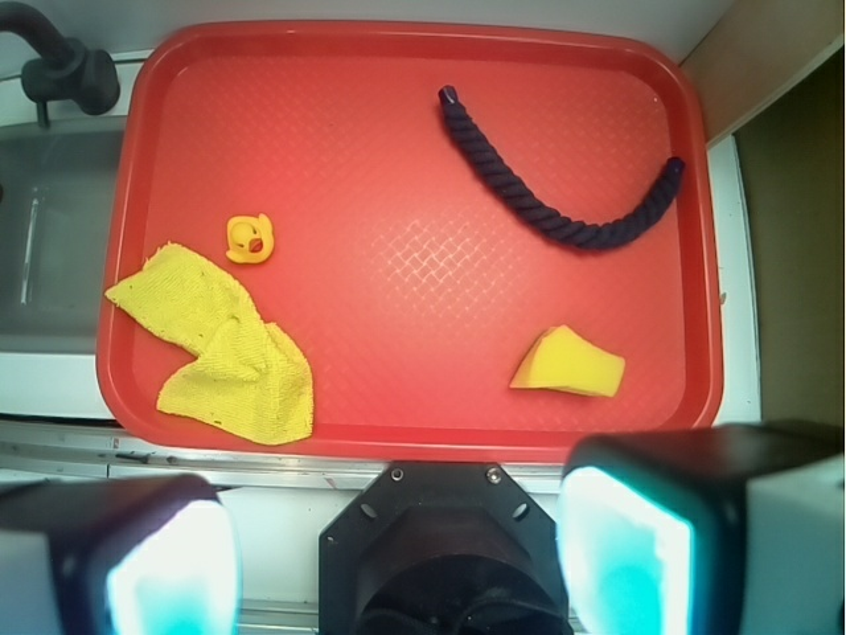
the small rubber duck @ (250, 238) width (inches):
1.1
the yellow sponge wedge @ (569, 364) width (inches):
1.5
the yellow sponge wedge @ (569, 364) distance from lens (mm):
262
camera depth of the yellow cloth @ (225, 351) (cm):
26.2
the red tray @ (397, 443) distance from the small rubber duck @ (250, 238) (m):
0.161
